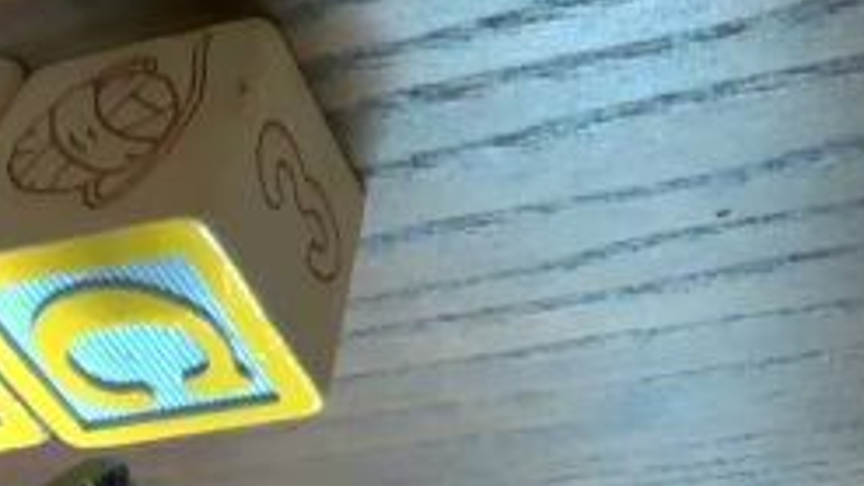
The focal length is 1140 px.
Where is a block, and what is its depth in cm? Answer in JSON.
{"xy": [138, 263], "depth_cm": 10.1}
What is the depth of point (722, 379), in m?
0.162
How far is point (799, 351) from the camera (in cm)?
15.8
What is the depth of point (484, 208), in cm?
14.0
